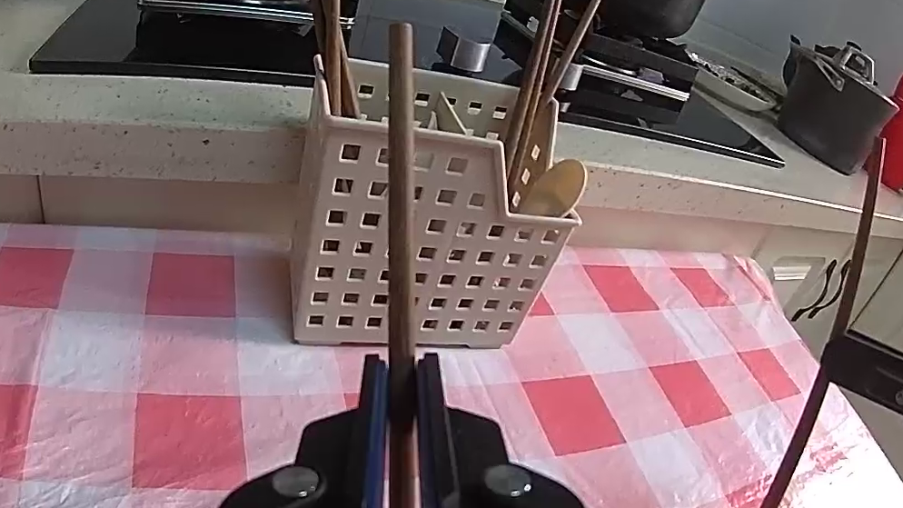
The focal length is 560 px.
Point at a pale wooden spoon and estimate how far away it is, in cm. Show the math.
Pixel: (560, 188)
Edges: (538, 216), (580, 160)
Apparent span = √((580 - 538)² + (216 - 160)²) = 70 px
Actual span ≈ 3.9 cm
Distance = focal length · actual span / apparent span = 560 · 3.9 / 70 = 31.2 cm
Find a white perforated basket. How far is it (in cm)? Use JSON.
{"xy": [432, 256], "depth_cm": 29.5}
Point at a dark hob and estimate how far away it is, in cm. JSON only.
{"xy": [223, 38], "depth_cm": 42.6}
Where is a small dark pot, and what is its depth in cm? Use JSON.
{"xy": [837, 111], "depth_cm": 67.7}
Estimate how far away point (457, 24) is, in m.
0.65
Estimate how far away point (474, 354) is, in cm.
35.0
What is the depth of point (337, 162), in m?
0.25
